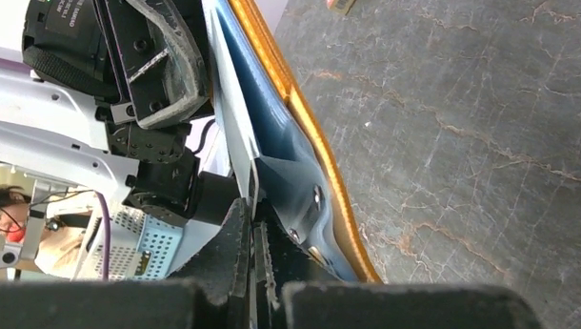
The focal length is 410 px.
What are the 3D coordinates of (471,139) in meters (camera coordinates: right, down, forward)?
(0.094, -0.013, 0.222)

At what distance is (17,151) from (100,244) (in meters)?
0.42

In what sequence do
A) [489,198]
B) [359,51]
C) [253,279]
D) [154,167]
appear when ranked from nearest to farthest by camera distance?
[253,279], [489,198], [359,51], [154,167]

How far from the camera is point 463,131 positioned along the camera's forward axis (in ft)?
0.75

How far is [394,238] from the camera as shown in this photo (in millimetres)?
255

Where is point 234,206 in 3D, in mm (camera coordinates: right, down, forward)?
(-18, 13, 131)

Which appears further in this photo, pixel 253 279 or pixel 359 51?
pixel 359 51

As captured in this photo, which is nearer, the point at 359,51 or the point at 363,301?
the point at 363,301

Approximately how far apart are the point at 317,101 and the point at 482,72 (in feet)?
0.67

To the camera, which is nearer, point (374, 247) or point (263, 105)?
point (263, 105)

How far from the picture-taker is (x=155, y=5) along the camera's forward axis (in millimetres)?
160

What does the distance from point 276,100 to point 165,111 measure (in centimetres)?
8.3

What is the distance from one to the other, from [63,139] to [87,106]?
0.373 feet

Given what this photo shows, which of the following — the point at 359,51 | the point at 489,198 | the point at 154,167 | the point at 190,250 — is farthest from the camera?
the point at 190,250

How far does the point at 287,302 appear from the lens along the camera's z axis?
34 mm

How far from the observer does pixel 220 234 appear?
0.11 meters

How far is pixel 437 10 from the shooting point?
10.89 inches

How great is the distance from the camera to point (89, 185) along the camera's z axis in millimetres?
430

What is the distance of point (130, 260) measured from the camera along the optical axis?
81.5 centimetres

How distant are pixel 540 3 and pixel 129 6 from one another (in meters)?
0.20

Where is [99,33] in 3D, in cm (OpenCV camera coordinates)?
(-12.5, -8.6, 25.9)

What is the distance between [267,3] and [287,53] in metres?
0.18

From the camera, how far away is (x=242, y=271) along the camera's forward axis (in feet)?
0.27
